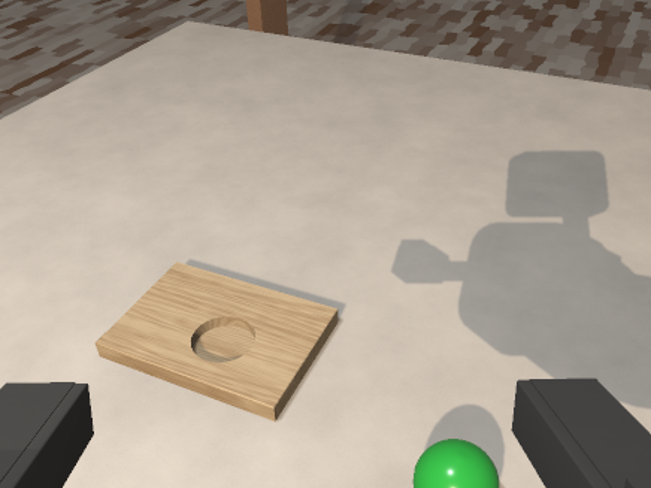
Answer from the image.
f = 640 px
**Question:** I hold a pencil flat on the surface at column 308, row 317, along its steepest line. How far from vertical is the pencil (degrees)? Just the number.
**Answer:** 90

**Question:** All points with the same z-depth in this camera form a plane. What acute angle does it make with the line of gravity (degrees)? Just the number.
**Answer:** 37

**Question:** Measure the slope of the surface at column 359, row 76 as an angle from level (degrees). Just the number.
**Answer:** 0

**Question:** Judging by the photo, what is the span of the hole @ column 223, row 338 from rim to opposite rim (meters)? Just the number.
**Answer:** 0.039

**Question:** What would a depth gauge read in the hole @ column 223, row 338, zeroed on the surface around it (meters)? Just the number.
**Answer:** 0.008

